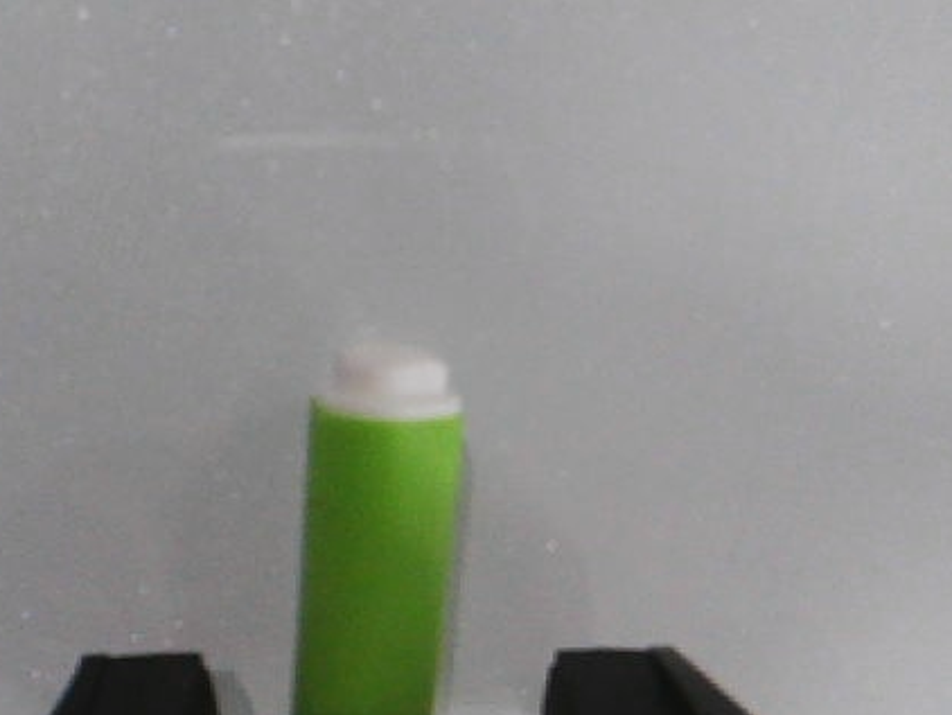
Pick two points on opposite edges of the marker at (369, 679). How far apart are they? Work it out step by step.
Physical span ≈ 1.5 cm
Opposite edges: (293, 675), (437, 684)
Span in the image = sqrt((437 - 293)^2 + (684 - 675)^2) = 144 px
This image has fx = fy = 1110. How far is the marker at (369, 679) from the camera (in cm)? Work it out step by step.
Distance from the camera = focal length * physical span / span in the image = 1110 * 1.5 / 144 = 11.6 cm
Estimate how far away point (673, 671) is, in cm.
10.4
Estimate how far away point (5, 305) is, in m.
0.116
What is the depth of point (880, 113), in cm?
11.0
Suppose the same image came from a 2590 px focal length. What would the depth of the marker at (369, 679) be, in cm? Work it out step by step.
Distance from the camera = focal length * physical span / span in the image = 2590 * 1.5 / 144 = 27.0 cm
